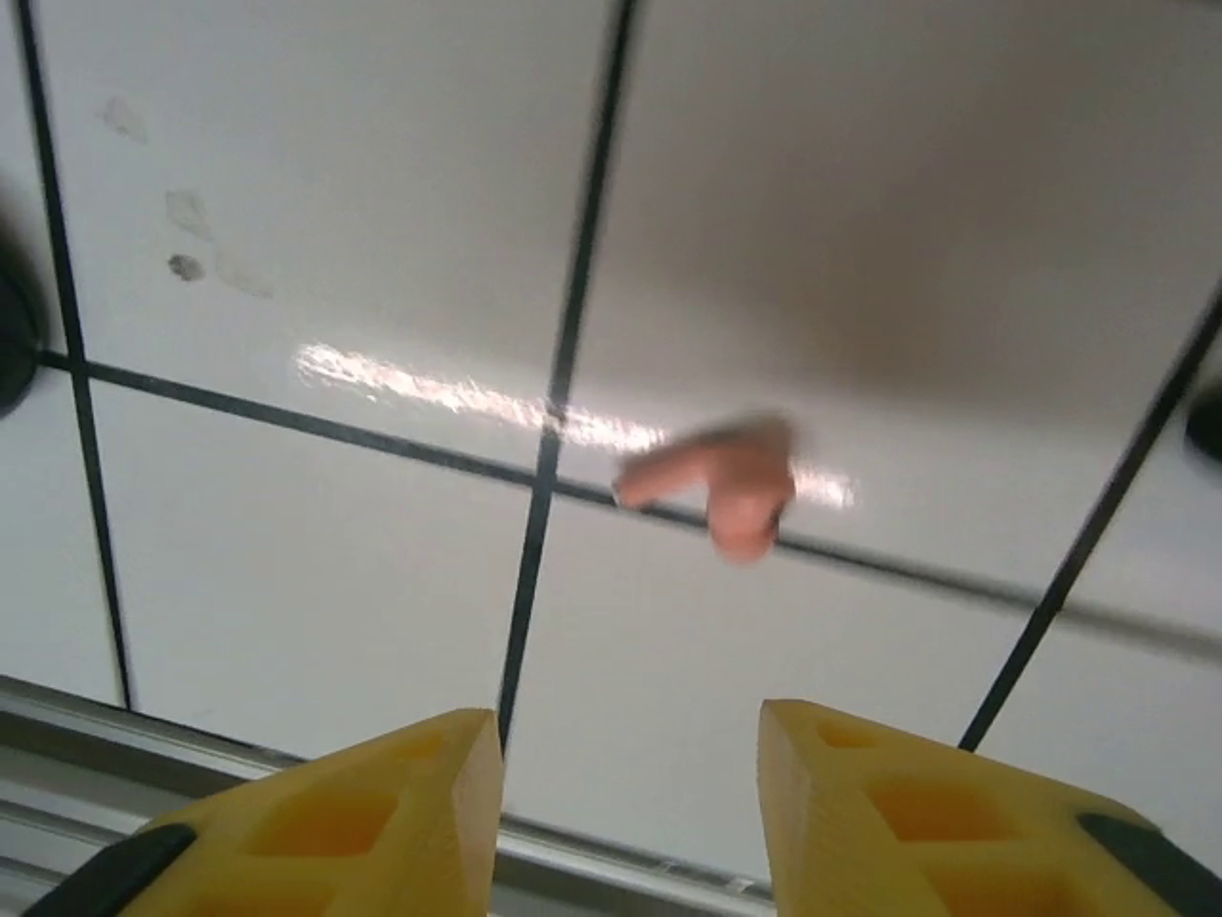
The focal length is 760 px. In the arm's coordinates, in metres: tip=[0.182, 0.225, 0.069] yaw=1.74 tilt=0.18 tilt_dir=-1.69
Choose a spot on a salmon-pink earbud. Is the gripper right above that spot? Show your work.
Salmon-pink earbud: pixel (739, 463)
Spot straight below the gripper: (677, 520)
Gap right in the picture ≈ 0.012 m
Gap up in the picture ≈ 0.014 m
Picture right, in the arm's axes = (cos(yaw), sin(yaw)) = (cos(1.74), sin(1.74)) = (-0.168, 0.986)
Picture up, in the arm's axes = (-sin(yaw), cos(yaw)) = (-0.986, -0.168)
Move = gap right × picture right + gap up × picture up = 0.012 × (-0.168, 0.986) + 0.014 × (-0.986, -0.168) = (-0.016, 0.009) m
Target = tip + move = (0.182, 0.225) + (-0.016, 0.009) = (0.166, 0.234) m
Length of the move = √((-0.016)² + 0.009²) = 0.018 m
Lined up (within 0.02 m)? 0.018 < 0.02, so yes
